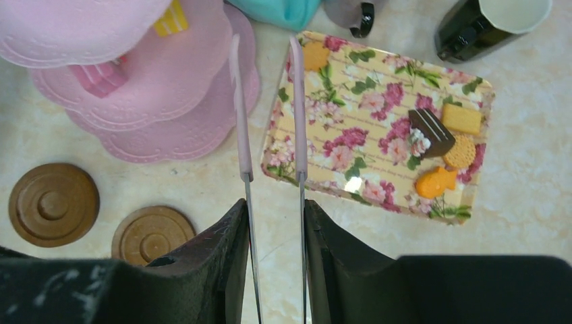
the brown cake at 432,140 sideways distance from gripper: right: 7.4 inches
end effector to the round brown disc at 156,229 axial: 4.0 inches
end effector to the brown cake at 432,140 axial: 7.0 inches
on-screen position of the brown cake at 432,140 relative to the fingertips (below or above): above
